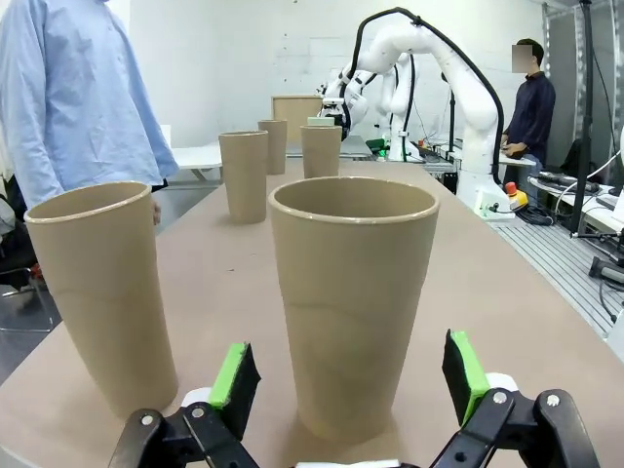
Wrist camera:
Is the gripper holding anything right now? No, its fingers are open on either side of a tan cup, and it doesn't appear to be gripping anything.
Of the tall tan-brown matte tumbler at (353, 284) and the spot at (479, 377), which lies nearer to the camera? The spot at (479, 377).
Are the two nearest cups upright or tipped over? The two nearest cups are standing upright.
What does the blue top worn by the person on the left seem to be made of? It seems to be made of woven fabric.
